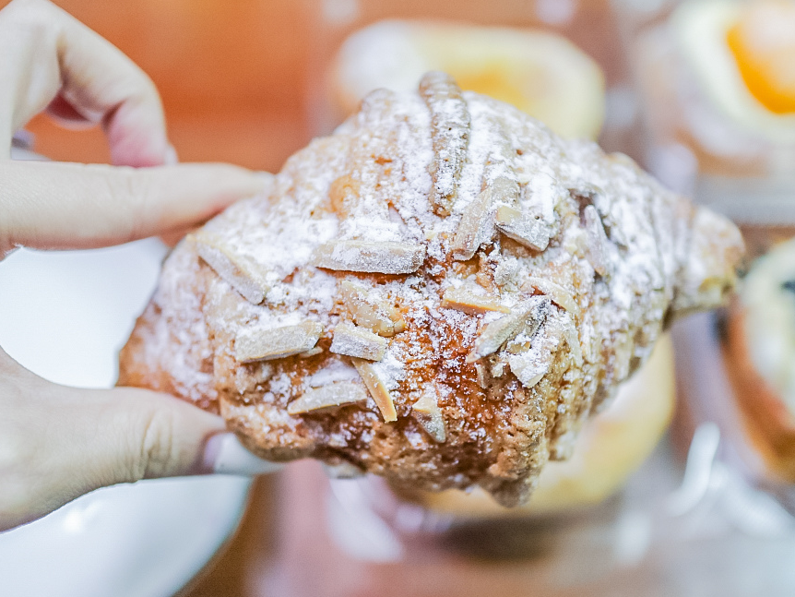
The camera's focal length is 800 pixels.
The estimated length of the almond croissant @ (427,295) is 121 millimeters.
